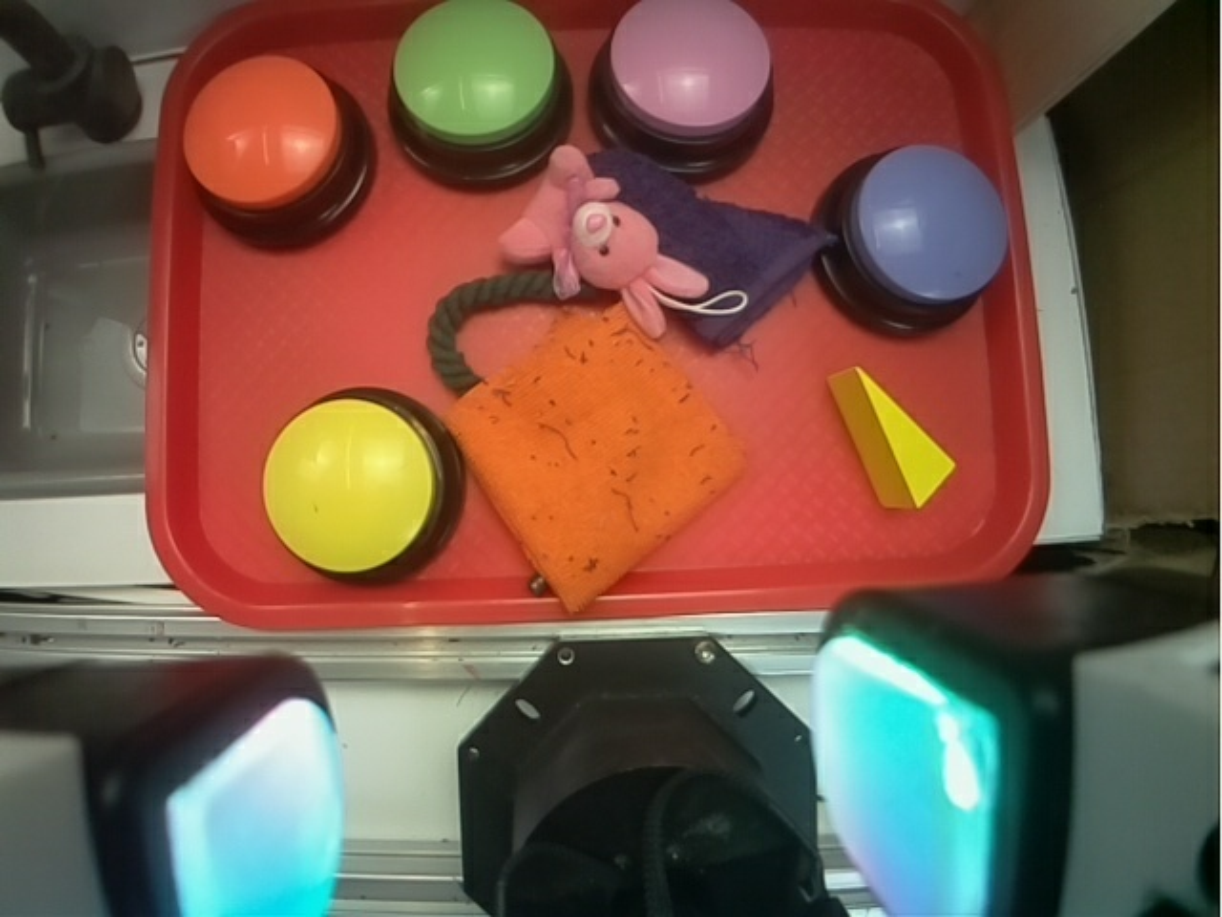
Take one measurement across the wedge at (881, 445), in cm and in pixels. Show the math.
True size: about 6.5 cm
Edges: (828, 391), (931, 496)
Apparent size = sqrt((931 - 828)^2 + (496 - 391)^2) = 147 px
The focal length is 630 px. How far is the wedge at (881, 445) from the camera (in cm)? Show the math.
Distance from the camera = focal length * true size / apparent size = 630 * 6.5 / 147 = 27.9 cm
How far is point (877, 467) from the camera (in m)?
0.281
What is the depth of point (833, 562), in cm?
29.1
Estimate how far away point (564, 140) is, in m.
0.295
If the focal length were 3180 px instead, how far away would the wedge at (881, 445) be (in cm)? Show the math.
Distance from the camera = focal length * true size / apparent size = 3180 * 6.5 / 147 = 140.6 cm
